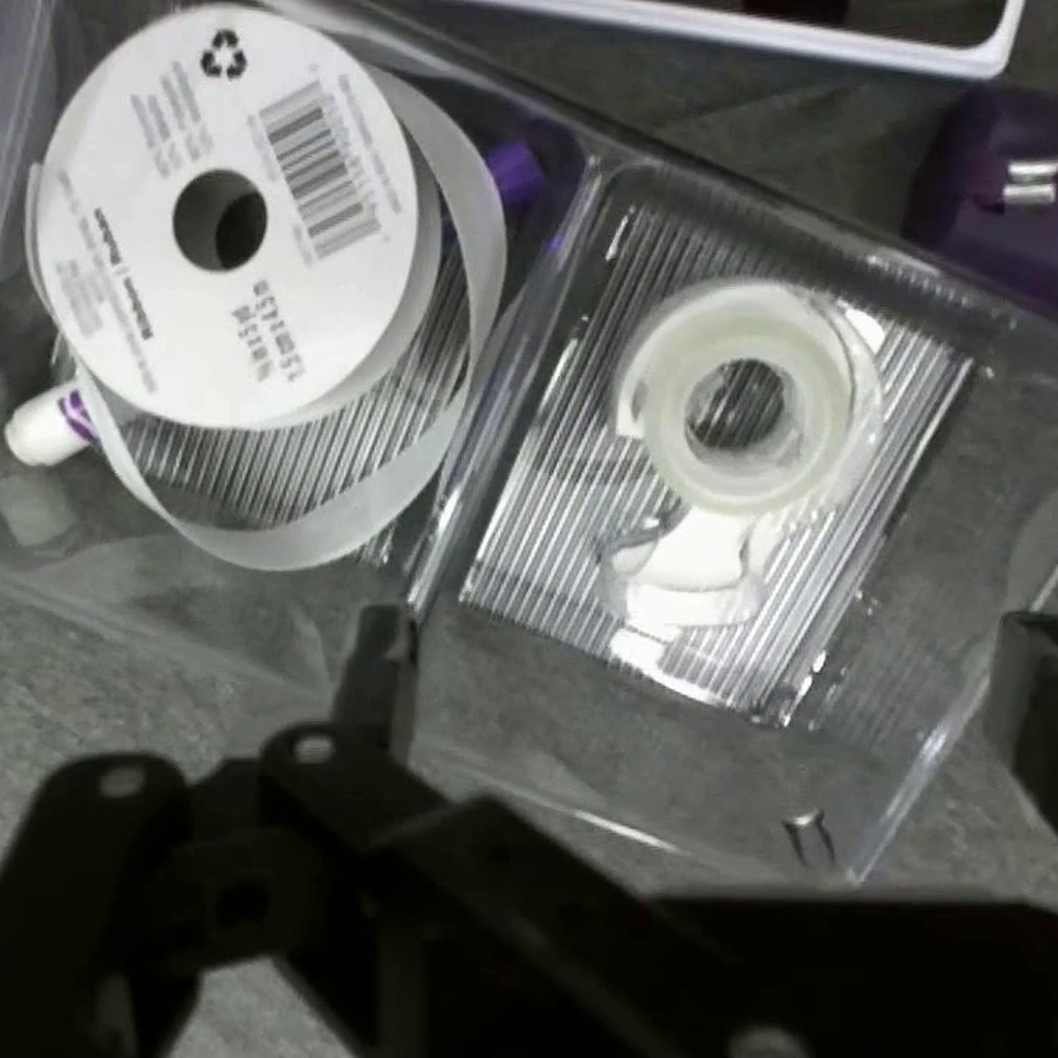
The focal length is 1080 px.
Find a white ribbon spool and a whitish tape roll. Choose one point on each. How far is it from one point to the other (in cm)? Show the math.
White ribbon spool: at (221, 343), depth ≈ 21.5 cm
Whitish tape roll: at (684, 575), depth ≈ 26.7 cm
Offset across the image ≈ 11.2 cm
Depth offset = 26.7 - 21.5 = 5.2 cm
Total distance = √(offset across the image² + depth offset²) = √(11.2² + 5.2²) = 12.3 cm
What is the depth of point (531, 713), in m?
0.29
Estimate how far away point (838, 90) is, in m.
0.22
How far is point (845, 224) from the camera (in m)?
0.23
